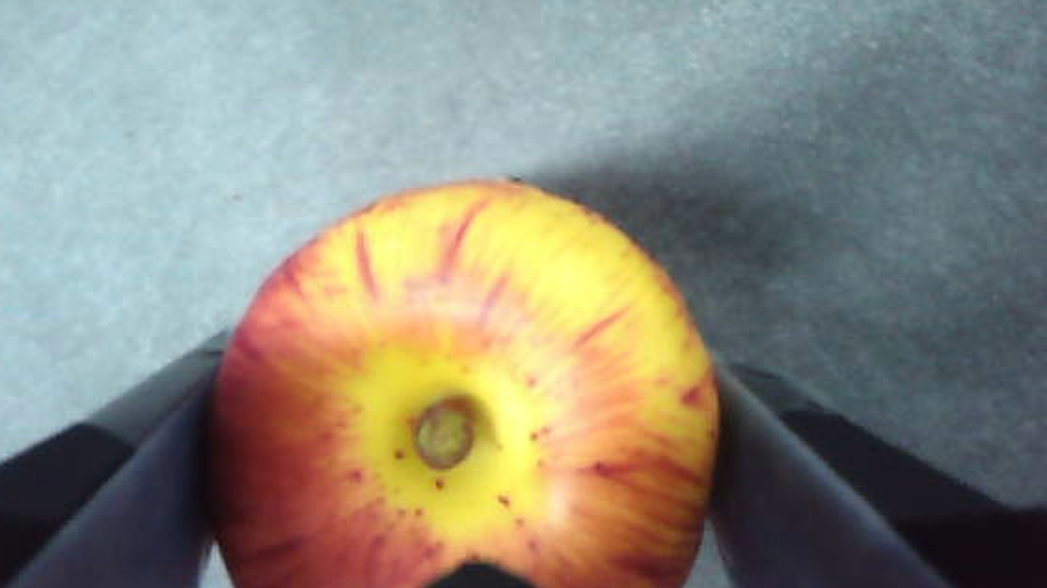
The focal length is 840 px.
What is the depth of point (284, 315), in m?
0.100
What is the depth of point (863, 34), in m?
0.154
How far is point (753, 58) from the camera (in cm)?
15.6
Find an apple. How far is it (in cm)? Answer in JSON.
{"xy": [470, 378], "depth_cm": 9.5}
